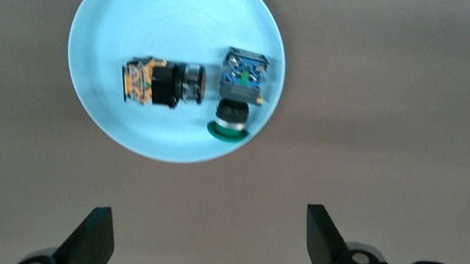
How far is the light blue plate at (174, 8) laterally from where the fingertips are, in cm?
Maybe 4.0 cm left.
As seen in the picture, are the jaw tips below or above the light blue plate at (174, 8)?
In the picture, the jaw tips are below the light blue plate at (174, 8).
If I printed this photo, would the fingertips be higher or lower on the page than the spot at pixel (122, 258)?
The fingertips are higher in the photo.
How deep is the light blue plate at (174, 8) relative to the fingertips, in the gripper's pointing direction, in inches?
The light blue plate at (174, 8) is 5.0 in ahead.
